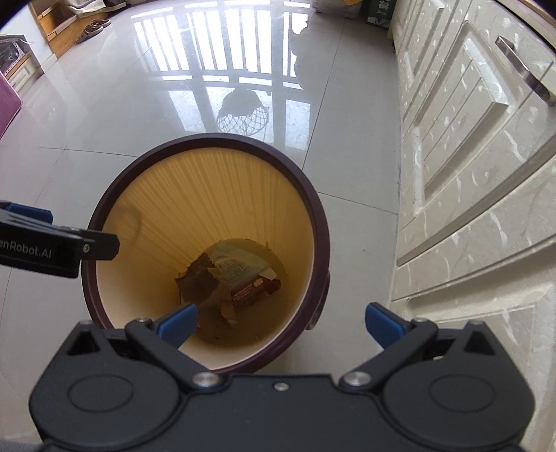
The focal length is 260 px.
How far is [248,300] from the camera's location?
419 mm

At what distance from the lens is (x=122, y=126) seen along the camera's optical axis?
614 millimetres

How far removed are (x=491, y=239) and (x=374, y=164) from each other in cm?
43.1

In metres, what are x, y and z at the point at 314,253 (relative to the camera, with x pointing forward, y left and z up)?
(0.220, -0.026, -0.011)

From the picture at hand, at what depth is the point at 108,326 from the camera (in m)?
0.194

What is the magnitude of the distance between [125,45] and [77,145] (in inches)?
28.65

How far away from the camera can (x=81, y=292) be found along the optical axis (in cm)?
44.8

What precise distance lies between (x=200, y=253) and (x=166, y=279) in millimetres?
101

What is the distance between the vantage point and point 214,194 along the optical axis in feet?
1.134

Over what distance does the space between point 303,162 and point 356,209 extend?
0.158m

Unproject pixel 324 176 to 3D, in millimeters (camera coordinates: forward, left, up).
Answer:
(549, -88, 140)

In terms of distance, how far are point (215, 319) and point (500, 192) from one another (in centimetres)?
40.7

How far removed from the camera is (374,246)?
49.6 cm

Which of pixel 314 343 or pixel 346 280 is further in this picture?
pixel 346 280

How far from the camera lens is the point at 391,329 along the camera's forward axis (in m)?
0.097

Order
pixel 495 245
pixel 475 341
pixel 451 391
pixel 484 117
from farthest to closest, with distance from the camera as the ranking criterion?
pixel 484 117
pixel 495 245
pixel 475 341
pixel 451 391

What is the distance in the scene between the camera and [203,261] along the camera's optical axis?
40.8cm

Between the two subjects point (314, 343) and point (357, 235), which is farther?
point (357, 235)

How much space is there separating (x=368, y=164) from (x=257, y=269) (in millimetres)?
359

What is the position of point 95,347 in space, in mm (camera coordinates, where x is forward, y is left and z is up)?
(66, 65, -36)

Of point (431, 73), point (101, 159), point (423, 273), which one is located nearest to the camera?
point (423, 273)

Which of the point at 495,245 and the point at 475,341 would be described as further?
the point at 495,245

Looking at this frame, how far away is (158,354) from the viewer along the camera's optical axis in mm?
65
